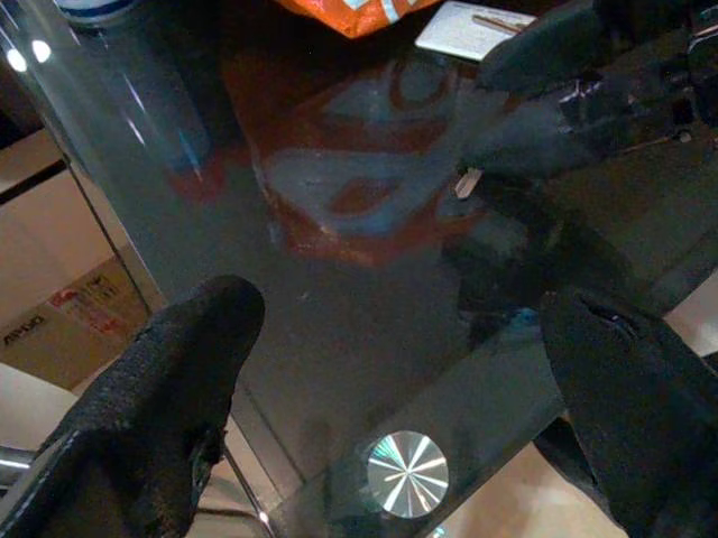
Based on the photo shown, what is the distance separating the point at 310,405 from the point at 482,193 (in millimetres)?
128

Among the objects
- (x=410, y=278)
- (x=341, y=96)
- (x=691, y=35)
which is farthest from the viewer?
(x=341, y=96)

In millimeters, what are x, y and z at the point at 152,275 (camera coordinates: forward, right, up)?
(224, -104, -3)

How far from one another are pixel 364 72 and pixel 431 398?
205 mm

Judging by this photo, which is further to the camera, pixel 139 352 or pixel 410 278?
pixel 410 278

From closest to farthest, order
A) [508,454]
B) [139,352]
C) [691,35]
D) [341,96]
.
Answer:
[139,352] → [691,35] → [508,454] → [341,96]

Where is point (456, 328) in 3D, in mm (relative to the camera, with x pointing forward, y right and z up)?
(191, 39, -25)

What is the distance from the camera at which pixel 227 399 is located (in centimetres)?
8.3

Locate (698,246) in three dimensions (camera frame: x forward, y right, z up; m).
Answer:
(0.198, 0.146, 0.010)

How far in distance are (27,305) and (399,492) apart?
2.105 feet

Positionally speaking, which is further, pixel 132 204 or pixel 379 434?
pixel 132 204

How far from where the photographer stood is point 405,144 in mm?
249

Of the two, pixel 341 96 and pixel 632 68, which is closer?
pixel 632 68

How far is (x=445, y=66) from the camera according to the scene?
277 mm

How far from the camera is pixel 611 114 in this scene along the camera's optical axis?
0.153 m

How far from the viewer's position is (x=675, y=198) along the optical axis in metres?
0.208

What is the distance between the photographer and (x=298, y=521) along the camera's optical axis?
0.524 feet

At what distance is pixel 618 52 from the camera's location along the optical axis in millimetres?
170

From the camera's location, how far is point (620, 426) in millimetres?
72

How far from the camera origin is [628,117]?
151 millimetres

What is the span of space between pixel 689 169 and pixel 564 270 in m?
0.083

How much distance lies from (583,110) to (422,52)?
0.157 meters

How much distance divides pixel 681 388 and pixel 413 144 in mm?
205
